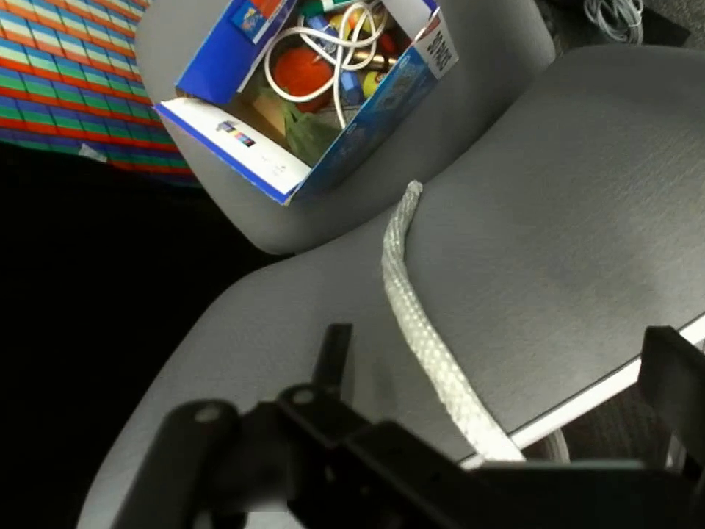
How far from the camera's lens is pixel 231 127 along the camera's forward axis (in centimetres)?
58.2

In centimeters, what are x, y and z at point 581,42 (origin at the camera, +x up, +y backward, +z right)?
(46.2, -109.0, 47.7)

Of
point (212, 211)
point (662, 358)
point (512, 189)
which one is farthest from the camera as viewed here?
point (212, 211)

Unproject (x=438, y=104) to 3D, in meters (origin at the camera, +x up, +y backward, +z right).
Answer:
(0.209, -0.699, 0.113)

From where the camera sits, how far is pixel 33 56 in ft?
2.348

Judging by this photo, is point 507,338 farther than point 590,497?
Yes

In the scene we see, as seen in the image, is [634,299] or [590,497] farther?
[634,299]

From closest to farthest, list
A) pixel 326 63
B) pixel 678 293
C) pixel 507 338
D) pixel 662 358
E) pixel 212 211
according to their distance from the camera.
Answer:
1. pixel 662 358
2. pixel 678 293
3. pixel 507 338
4. pixel 326 63
5. pixel 212 211

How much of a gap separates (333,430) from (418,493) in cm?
2.5

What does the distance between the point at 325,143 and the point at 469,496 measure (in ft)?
2.133

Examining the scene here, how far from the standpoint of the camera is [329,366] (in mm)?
130

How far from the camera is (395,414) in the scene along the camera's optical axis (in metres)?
0.240

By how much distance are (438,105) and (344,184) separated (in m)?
0.162

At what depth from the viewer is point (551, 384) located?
20.4 centimetres

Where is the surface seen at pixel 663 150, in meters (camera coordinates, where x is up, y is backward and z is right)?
(0.049, -0.222, 0.134)

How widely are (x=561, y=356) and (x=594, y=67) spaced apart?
0.751 feet

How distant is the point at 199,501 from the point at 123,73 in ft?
2.982

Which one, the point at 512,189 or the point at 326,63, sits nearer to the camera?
the point at 512,189

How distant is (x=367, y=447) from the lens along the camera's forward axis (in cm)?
9.1

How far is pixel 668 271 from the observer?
19.4 centimetres

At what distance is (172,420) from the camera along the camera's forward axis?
0.355 ft

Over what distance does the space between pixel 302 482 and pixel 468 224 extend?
20.7 cm

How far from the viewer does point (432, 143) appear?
0.711m
